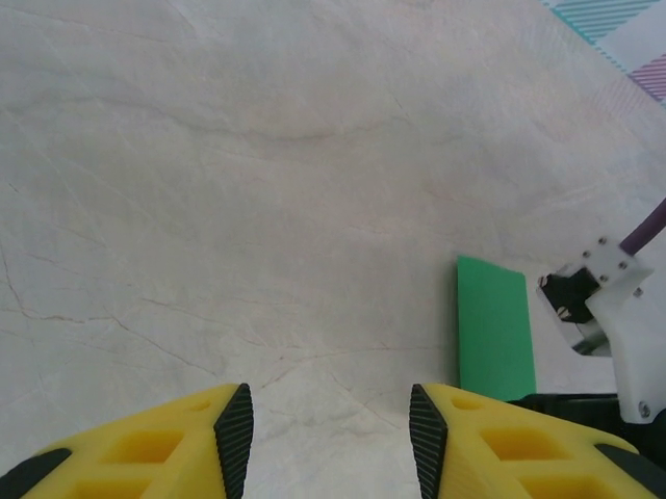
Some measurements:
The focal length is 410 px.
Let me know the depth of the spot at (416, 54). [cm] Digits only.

35.1

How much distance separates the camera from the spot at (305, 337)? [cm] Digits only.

24.7

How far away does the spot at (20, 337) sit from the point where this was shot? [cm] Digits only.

18.1

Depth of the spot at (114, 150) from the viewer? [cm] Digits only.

21.8

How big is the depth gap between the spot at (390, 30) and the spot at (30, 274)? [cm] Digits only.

15.3

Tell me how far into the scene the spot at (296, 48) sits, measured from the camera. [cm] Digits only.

28.9

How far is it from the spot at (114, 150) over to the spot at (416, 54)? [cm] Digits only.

26.0

